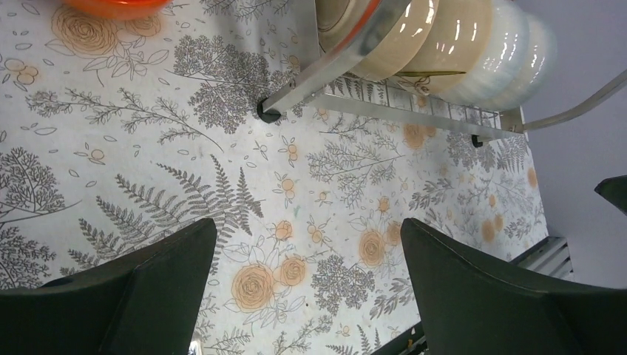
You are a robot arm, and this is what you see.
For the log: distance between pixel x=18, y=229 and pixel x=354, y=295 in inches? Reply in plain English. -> I get 11.1 inches.
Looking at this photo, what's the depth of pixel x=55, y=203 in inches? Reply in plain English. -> The camera is 8.1 inches from pixel x=55, y=203.
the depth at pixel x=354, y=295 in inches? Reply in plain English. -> Roughly 13.3 inches.
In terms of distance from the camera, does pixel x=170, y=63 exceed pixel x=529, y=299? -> Yes.
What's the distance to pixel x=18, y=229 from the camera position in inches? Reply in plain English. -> That's 7.7 inches.
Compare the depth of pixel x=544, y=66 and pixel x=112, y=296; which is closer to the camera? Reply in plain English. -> Pixel x=112, y=296, I think.
